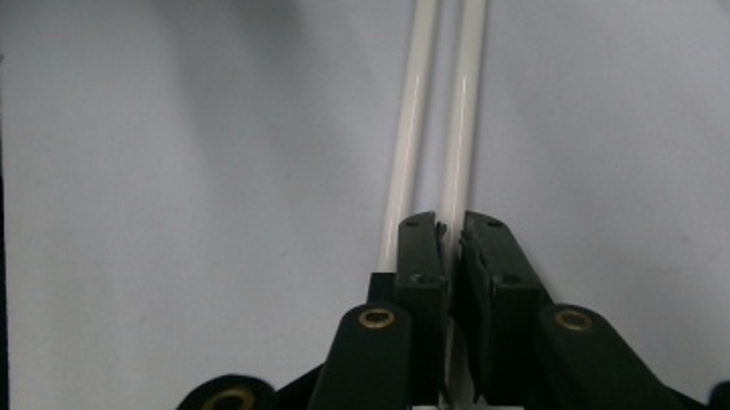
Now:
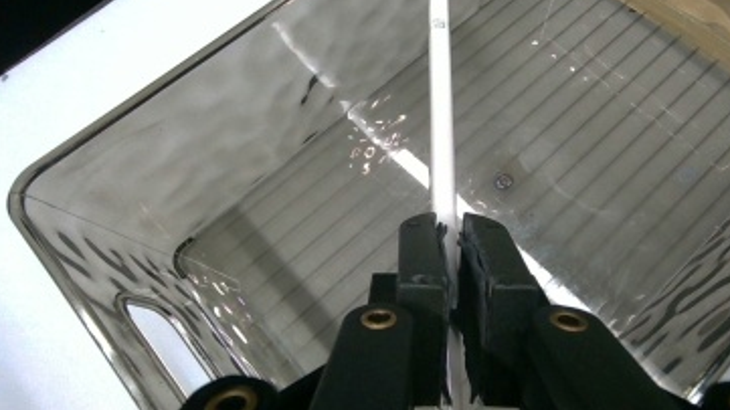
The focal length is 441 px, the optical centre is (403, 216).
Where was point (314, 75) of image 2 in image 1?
out of view
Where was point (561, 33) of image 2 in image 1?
out of view
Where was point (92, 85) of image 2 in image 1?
out of view
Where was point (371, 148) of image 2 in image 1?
out of view
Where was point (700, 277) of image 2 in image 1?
moved
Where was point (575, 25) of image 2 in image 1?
out of view
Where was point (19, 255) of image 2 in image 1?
out of view
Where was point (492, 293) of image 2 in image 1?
on the gripper
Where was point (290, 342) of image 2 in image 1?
out of view
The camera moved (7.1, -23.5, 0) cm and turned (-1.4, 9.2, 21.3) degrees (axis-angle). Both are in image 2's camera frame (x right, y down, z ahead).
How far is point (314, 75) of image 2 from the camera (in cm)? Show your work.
Same point in image 1: out of view, so can't triangulate
Estimated depth ≈ 17.3 cm
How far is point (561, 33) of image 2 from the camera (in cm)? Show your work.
Same point in image 1: out of view, so can't triangulate
Estimated depth ≈ 21.4 cm
